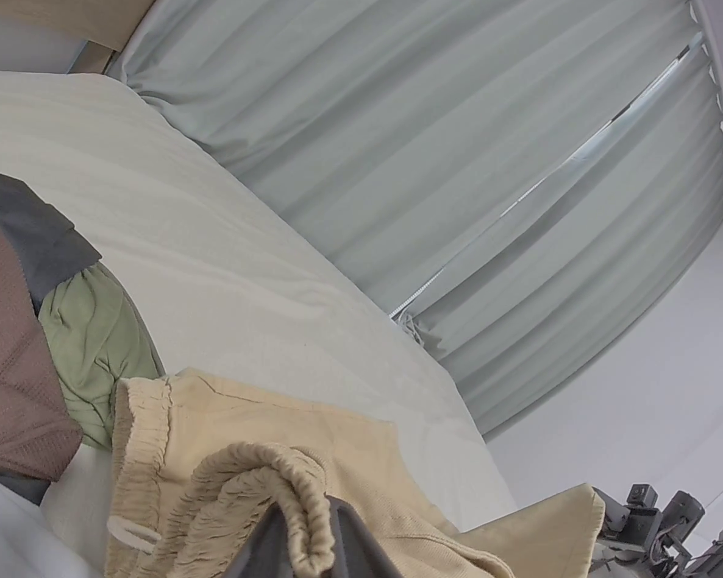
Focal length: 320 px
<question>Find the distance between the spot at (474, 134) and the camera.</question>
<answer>1133 mm</answer>
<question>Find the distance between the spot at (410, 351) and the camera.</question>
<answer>1254 mm</answer>
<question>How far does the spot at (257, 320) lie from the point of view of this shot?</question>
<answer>437 mm</answer>
